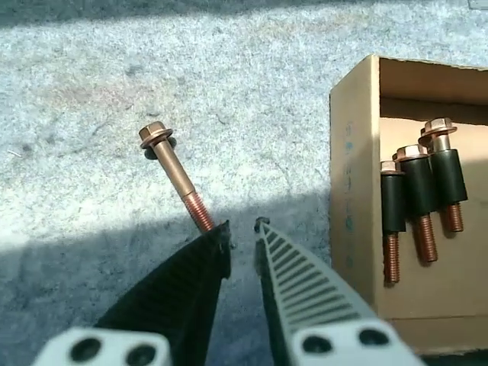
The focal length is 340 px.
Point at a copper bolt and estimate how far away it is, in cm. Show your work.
Pixel: (174, 174)
Opposite edges: (150, 124), (193, 221)
Apparent span = sqrt((193 - 150)^2 + (221 - 124)^2) = 106 px
Physical span ≈ 6.0 cm
Depth = focal length * physical span / apparent span = 340 * 6.0 / 106 = 19.2 cm
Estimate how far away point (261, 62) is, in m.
0.232
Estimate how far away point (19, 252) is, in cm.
18.3
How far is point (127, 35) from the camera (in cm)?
21.8
